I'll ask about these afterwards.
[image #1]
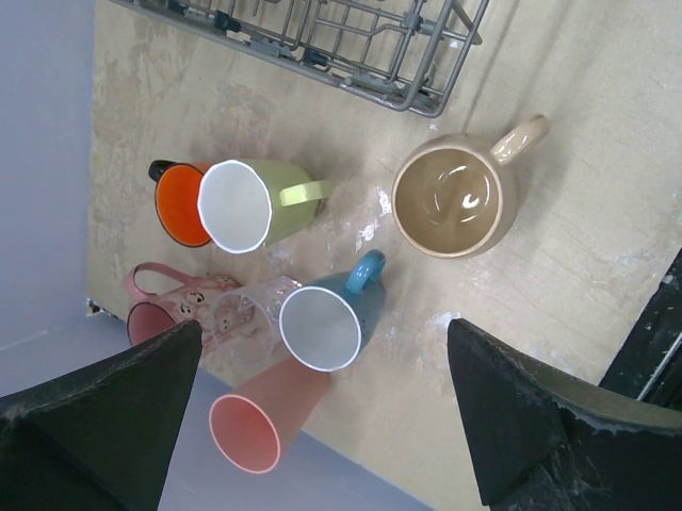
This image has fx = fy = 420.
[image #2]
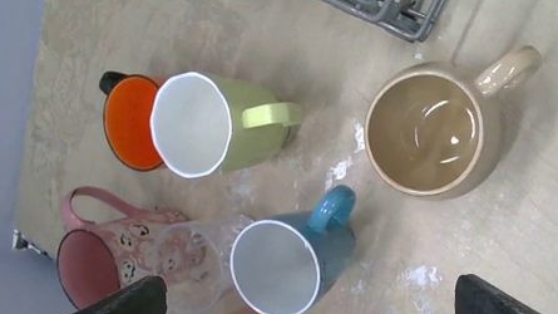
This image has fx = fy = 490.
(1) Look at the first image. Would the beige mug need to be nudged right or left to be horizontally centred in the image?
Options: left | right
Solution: left
